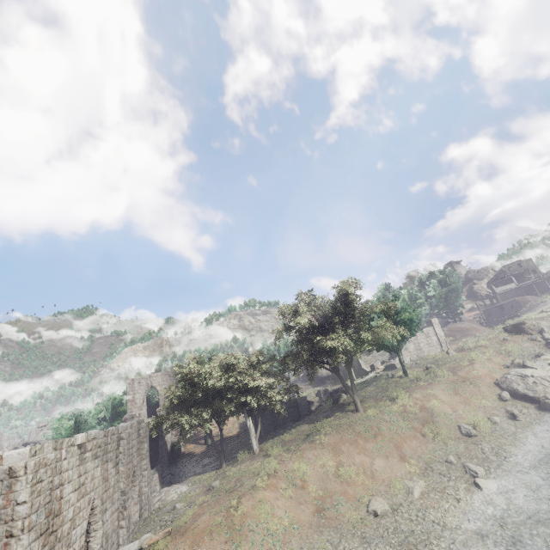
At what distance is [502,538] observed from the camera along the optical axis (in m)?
12.4

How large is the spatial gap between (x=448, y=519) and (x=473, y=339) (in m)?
27.8

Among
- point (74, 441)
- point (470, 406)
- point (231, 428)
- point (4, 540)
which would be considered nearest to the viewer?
point (4, 540)

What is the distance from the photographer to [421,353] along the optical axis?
134ft

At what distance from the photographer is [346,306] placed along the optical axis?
82.2 ft

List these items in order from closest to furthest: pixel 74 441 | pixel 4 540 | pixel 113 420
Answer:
pixel 4 540 < pixel 74 441 < pixel 113 420

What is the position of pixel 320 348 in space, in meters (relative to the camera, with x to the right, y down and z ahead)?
(4.15, 6.63, 24.80)

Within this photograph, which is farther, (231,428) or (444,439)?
(231,428)

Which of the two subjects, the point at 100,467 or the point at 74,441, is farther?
the point at 100,467

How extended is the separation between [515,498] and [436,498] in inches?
153

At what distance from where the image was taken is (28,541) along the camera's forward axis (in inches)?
307

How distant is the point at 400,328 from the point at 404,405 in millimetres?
6553

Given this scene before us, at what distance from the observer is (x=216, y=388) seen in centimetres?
2352

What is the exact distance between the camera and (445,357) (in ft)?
112

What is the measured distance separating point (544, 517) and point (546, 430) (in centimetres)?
972

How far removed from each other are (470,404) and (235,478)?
2055cm

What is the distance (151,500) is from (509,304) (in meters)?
71.3

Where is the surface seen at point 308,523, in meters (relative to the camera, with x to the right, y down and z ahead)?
(1.79, 13.13, 14.52)

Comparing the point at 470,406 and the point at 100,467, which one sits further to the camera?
the point at 470,406

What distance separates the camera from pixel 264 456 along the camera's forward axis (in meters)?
21.8

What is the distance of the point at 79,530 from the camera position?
428 inches

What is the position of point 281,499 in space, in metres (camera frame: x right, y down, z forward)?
(0.37, 12.82, 15.69)

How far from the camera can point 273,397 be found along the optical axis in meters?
24.8
